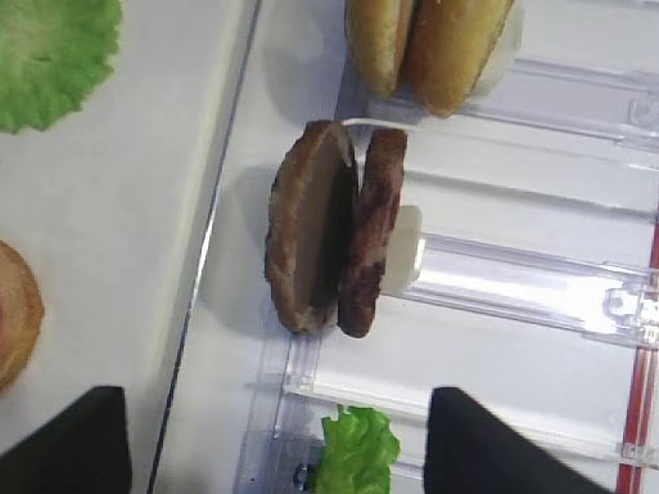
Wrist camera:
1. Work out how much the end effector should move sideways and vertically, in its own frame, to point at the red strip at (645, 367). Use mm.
179 mm to the right, 81 mm down
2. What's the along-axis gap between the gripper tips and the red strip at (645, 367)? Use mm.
Around 167 mm
